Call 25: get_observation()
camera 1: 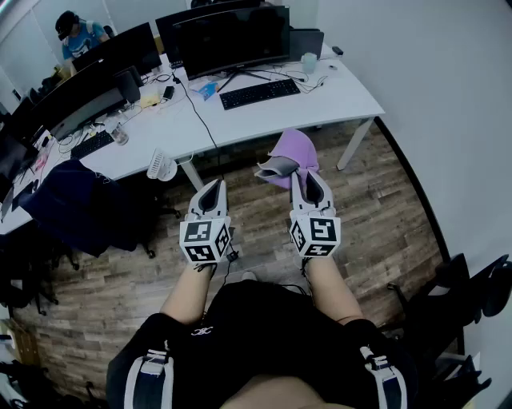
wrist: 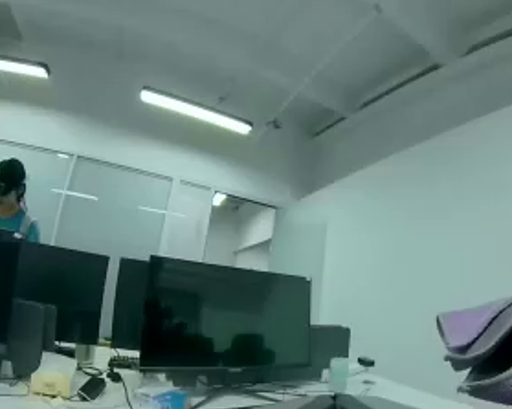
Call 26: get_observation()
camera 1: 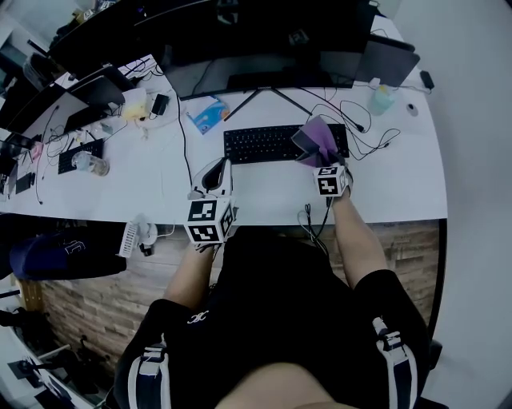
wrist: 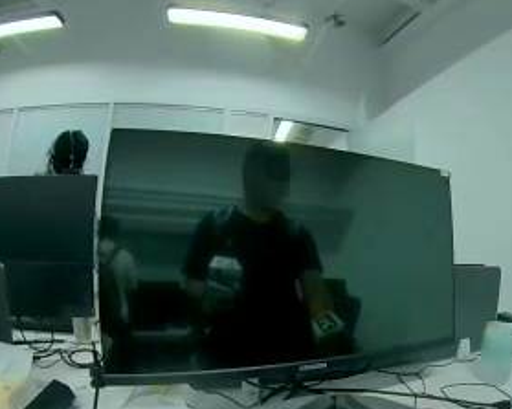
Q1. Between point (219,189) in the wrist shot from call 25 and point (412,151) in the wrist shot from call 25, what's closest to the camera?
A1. The nearer to the camera, of point (219,189) in the wrist shot from call 25 and point (412,151) in the wrist shot from call 25, is point (412,151) in the wrist shot from call 25.

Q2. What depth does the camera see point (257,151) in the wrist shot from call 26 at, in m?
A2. The picture puts point (257,151) in the wrist shot from call 26 at a depth of 0.45 m.

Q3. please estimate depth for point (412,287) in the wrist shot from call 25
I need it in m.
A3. In camera coordinates, point (412,287) in the wrist shot from call 25 has a depth of 1.88 m.

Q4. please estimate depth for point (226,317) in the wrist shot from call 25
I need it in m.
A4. The camera is separated from point (226,317) in the wrist shot from call 25 by 0.96 m.

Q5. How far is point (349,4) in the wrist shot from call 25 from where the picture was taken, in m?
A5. Measured from the camera, point (349,4) in the wrist shot from call 25 is 2.34 m away.

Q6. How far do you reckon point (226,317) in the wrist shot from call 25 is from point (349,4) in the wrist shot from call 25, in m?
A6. The real-world distance between point (226,317) in the wrist shot from call 25 and point (349,4) in the wrist shot from call 25 is approximately 2.84 m.

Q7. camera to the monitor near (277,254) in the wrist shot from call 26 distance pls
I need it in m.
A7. The monitor near (277,254) in the wrist shot from call 26 is at a depth of 0.42 m.

